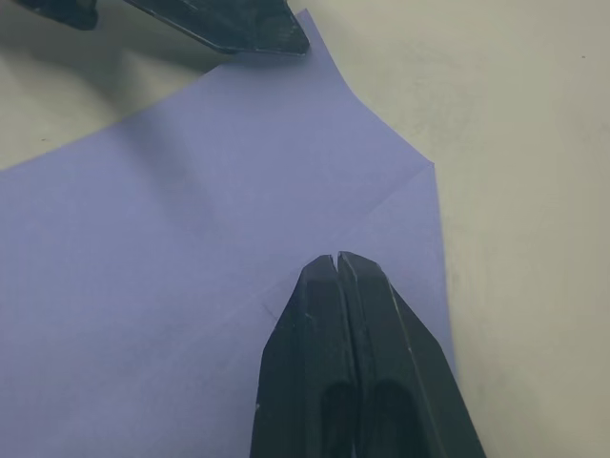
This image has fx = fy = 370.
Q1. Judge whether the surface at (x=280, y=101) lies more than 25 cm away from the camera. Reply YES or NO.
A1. NO.

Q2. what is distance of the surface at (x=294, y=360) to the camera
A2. 6.2 cm.

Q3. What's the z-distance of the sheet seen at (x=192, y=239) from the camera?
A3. 10.0 cm.

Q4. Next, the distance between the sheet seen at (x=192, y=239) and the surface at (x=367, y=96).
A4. 8.4 cm.

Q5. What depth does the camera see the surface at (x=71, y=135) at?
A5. 11.4 cm.

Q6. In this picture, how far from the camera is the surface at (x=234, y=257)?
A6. 10.0 cm.

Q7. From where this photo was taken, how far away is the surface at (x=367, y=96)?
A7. 13.8 cm.

